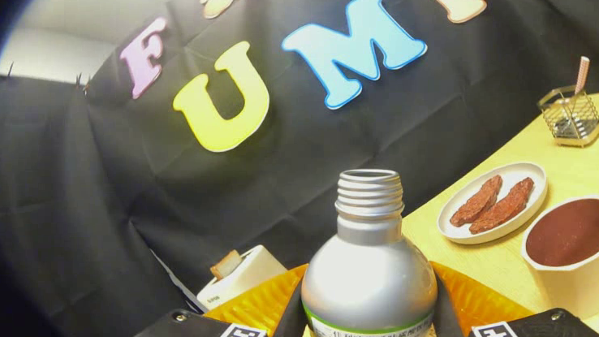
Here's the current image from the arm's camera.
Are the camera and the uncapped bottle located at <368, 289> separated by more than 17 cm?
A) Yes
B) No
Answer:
B
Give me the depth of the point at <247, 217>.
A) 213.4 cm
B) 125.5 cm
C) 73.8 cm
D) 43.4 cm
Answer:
C
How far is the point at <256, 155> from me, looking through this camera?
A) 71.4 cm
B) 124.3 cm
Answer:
A
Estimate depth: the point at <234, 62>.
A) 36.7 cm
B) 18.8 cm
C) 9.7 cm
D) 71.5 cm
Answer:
D
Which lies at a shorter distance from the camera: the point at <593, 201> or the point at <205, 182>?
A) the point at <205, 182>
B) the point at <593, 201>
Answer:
B
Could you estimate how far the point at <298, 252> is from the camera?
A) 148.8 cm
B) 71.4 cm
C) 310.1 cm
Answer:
B
